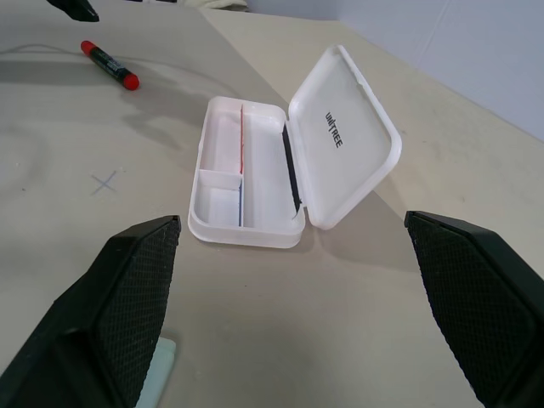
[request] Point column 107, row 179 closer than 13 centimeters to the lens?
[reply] no
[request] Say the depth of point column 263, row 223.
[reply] roughly 26.3 centimeters
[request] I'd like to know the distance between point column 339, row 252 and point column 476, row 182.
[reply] roughly 23.4 centimeters
